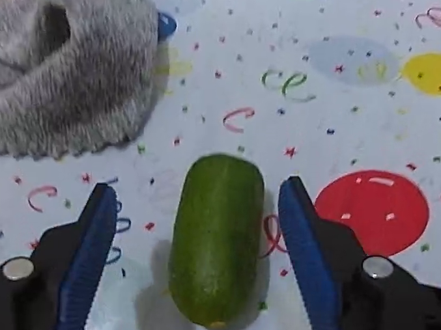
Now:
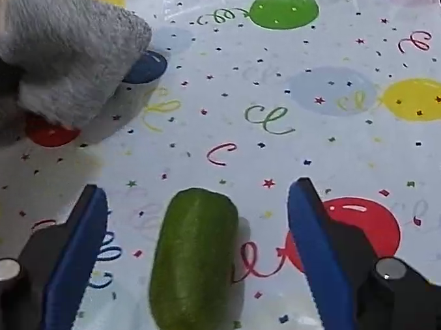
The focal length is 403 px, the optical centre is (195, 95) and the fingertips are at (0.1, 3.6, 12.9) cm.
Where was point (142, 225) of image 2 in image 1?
[154, 195]
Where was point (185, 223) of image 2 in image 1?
[216, 192]
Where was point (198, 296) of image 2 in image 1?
[229, 273]
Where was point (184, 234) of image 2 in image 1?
[214, 204]
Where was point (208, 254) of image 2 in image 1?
[239, 226]
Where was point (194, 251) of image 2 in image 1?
[225, 223]
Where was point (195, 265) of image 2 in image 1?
[225, 238]
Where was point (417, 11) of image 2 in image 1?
out of view
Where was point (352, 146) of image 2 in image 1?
[376, 117]
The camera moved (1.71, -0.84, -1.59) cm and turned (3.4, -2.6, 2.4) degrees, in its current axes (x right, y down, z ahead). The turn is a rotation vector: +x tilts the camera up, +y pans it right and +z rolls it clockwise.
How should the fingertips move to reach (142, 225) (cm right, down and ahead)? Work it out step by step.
Match in image 1: (154, 195)
Lens distortion: small
With the camera's turn undone = (154, 195) rotated by (-3.4, 2.6, -2.4) degrees = (177, 222)
Disparity in x = 177 - 142 = 35 px
Pixels from centre = 177 - 195 = -18 px
Depth = (focal length × move right - pixels from centre × move ahead) / disparity = (403 × 1.71 - (-18) × (-1.59)) / 35 = (689.13 - 28.62) / 35 = 660.51 / 35 = 18.9 cm
Right of the camera ≈ -2.6 cm
Down from the camera ≈ 6.4 cm
Offset = (right, down, depth) - fingertips = (-2.6, 6.4, 18.9) - (0.1, 3.6, 12.9) = (-2.7, 2.8, 6.0) cm
Between the fingers? no
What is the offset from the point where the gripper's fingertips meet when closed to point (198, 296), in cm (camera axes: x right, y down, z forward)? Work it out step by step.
Match in image 1: (229, 273)
Lens distortion: significant, but it mostly cancels in the depth
With the camera's turn undone = (229, 273) rotated by (-3.4, 2.6, -2.4) degrees = (257, 301)
Disparity in x = 257 - 198 = 59 px
Pixels from centre = 257 - 195 = 62 px
Depth = (focal length × move right - pixels from centre × move ahead) / disparity = (403 × 1.71 - 62 × (-1.59)) / 59 = (689.13 - (-98.58)) / 59 = 787.71 / 59 = 13.4 cm
Right of the camera ≈ 0.1 cm
Down from the camera ≈ 7.3 cm
Offset = (right, down, depth) - fingertips = (0.1, 7.3, 13.4) - (0.1, 3.6, 12.9) = (0.0, 3.7, 0.5) cm
Between the fingers? no
